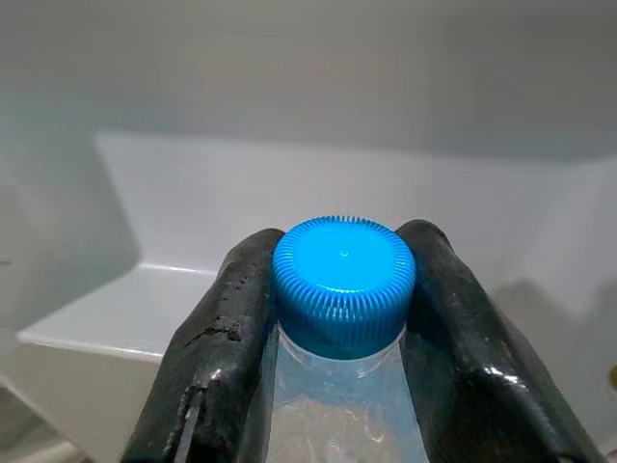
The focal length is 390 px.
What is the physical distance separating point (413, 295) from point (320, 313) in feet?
0.063

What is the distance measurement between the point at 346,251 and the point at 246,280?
0.86 inches

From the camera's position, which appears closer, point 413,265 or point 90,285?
point 413,265

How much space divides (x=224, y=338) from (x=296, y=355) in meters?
0.026

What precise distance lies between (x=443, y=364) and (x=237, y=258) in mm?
43

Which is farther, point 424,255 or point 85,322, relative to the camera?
point 85,322

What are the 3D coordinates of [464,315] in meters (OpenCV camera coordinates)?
(0.025, 0.014, 0.063)

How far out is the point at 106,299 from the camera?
0.841ft

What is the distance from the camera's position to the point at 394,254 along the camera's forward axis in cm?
7.9

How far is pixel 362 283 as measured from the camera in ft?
0.241

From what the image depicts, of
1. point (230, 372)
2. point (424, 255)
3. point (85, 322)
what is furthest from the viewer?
point (85, 322)

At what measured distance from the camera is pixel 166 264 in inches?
10.48

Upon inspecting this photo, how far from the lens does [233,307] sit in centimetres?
6.5

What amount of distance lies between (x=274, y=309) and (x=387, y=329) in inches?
0.87

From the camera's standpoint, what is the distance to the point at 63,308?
252 mm

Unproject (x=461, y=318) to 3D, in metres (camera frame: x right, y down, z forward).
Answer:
(0.025, 0.014, 0.062)

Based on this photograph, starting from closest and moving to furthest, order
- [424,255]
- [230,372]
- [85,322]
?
[230,372] < [424,255] < [85,322]

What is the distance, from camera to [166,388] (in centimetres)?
5.7

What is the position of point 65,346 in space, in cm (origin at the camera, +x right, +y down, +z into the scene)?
(-14.6, 7.2, 23.5)

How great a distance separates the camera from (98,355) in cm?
23.2

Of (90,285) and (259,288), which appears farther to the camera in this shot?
(90,285)

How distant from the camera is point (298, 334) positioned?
7.7cm
